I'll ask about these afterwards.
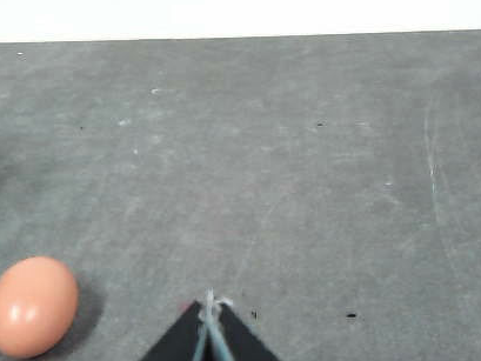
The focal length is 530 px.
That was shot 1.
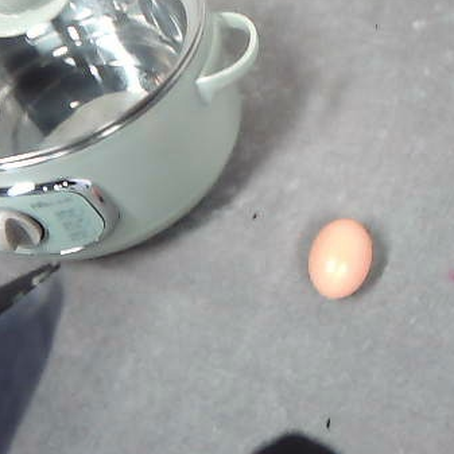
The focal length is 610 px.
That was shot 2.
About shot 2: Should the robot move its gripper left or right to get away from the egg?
Left.
